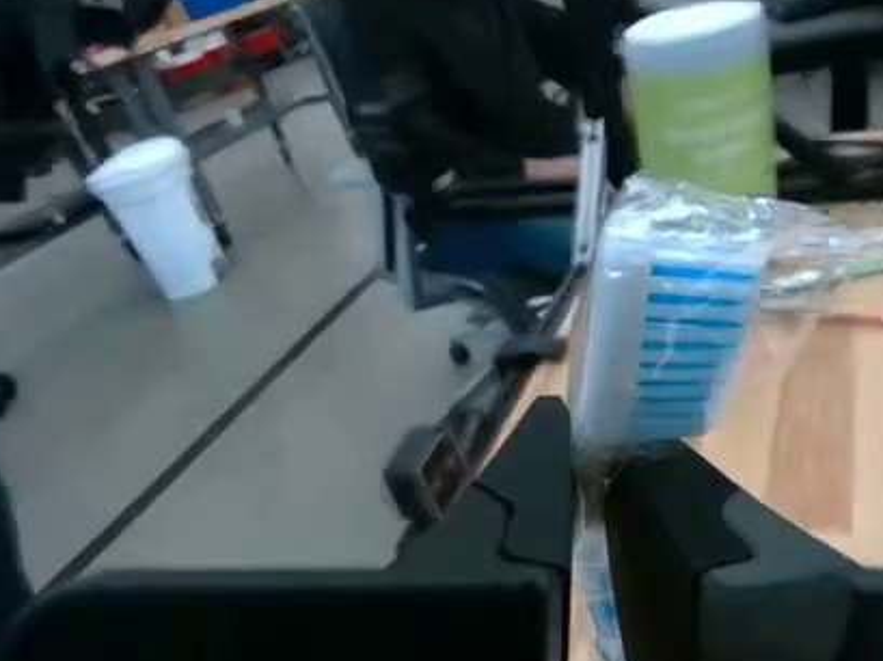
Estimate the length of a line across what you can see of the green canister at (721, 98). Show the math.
Actual size ≈ 10.5 cm
Edge pixels: (634, 103), (772, 96)
Apparent size = √((772 − 634)² + (103 − 96)²) = 138 px
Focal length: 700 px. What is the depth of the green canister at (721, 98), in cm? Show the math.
Depth = focal length × actual size / apparent size = 700 × 10.5 / 138 = 53.3 cm
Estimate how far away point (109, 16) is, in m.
0.52
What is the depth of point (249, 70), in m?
4.16
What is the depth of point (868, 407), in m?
0.45
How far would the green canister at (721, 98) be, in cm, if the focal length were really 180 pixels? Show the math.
Depth = focal length × actual size / apparent size = 180 × 10.5 / 138 = 13.7 cm
